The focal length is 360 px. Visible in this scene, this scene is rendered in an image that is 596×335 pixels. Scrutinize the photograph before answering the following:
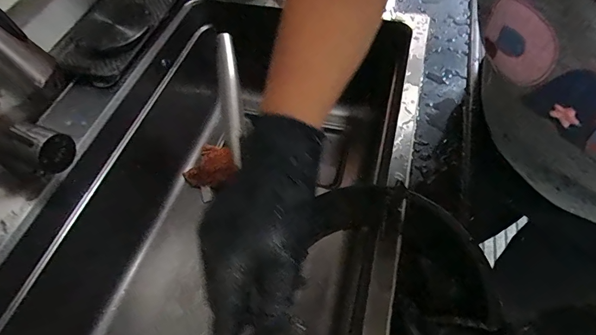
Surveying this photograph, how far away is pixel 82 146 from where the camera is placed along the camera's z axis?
452 millimetres

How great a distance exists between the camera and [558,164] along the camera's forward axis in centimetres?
27.9

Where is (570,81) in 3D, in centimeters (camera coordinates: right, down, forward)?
(15.2, -4.8, 20.3)

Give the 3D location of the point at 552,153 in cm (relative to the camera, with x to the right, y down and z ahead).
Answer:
(19.2, -1.0, 27.4)

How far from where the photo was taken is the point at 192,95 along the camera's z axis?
0.72 metres

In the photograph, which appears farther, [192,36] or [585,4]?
[192,36]

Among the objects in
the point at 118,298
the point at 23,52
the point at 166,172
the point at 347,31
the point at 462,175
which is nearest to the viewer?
the point at 23,52

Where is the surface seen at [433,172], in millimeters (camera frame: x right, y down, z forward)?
(147, 5, 395)

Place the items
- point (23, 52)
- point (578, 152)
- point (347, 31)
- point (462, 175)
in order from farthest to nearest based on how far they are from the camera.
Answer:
point (462, 175), point (347, 31), point (578, 152), point (23, 52)

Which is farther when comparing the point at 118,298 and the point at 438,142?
the point at 118,298

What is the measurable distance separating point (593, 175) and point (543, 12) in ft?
0.41

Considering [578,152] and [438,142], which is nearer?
[578,152]

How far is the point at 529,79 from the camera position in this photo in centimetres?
22.5

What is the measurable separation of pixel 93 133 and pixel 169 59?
17.4 centimetres

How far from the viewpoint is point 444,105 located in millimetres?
446

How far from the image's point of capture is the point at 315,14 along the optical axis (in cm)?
26.3

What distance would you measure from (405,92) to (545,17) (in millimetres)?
264

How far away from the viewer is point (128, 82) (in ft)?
1.65

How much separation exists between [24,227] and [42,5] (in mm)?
307

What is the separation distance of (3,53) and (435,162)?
1.228 ft

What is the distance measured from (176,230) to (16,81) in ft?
1.47

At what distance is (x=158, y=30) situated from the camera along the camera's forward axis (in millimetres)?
538

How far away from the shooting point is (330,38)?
0.894 ft
